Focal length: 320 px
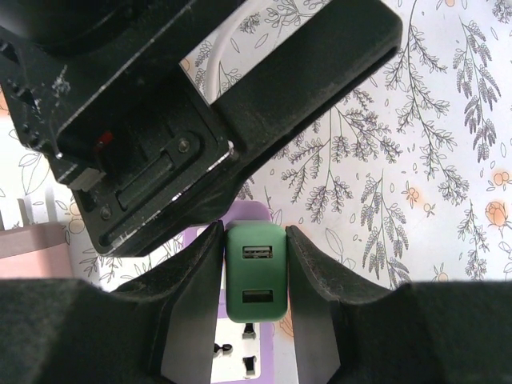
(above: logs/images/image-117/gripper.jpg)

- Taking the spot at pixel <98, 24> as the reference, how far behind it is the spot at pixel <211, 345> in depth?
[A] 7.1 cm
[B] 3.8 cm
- [B] 3.8 cm
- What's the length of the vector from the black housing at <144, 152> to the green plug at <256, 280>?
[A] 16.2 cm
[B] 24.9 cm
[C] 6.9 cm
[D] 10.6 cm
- [C] 6.9 cm
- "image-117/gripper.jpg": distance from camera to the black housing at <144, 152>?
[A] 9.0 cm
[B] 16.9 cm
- [A] 9.0 cm
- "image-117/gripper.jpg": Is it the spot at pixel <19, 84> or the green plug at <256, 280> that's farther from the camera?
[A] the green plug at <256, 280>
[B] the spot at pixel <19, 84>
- [A] the green plug at <256, 280>
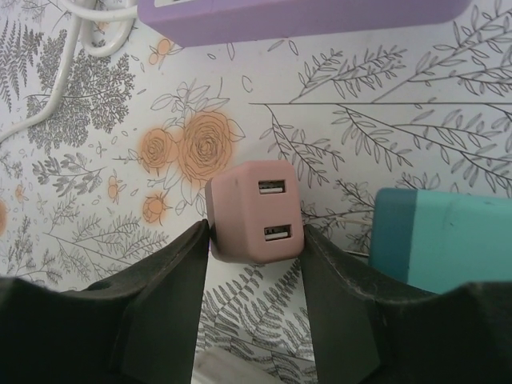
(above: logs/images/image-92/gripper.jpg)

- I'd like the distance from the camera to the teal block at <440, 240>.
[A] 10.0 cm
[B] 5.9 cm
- [A] 10.0 cm
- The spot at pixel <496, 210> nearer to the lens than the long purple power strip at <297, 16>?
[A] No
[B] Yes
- [B] Yes
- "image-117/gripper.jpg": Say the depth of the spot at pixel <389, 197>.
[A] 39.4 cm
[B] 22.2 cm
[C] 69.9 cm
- [B] 22.2 cm
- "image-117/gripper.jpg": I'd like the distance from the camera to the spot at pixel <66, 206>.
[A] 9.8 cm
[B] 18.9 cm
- [B] 18.9 cm
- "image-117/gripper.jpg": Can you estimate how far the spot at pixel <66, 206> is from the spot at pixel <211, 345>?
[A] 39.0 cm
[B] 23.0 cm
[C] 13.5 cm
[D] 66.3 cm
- [C] 13.5 cm
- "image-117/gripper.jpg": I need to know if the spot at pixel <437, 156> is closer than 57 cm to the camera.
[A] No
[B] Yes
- [B] Yes
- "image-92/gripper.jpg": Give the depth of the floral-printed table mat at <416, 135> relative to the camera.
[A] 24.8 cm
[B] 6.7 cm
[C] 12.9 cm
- [C] 12.9 cm
